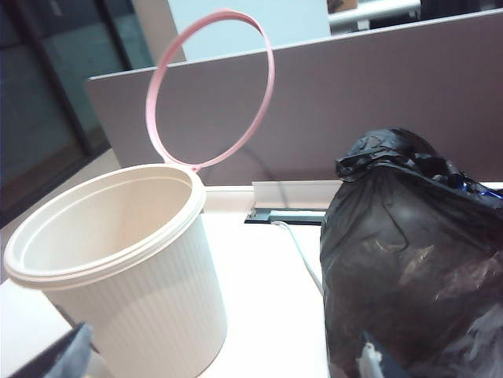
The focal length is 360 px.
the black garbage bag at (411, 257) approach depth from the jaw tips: 194 millimetres
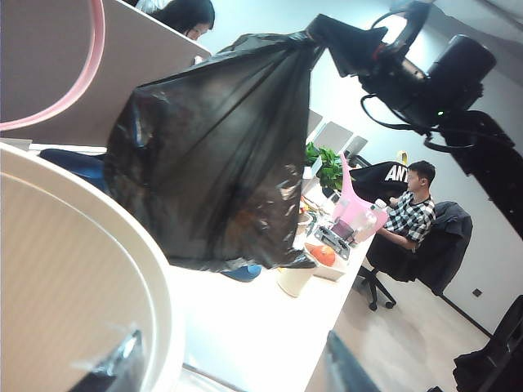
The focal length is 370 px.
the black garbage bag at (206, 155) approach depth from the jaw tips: 353 millimetres
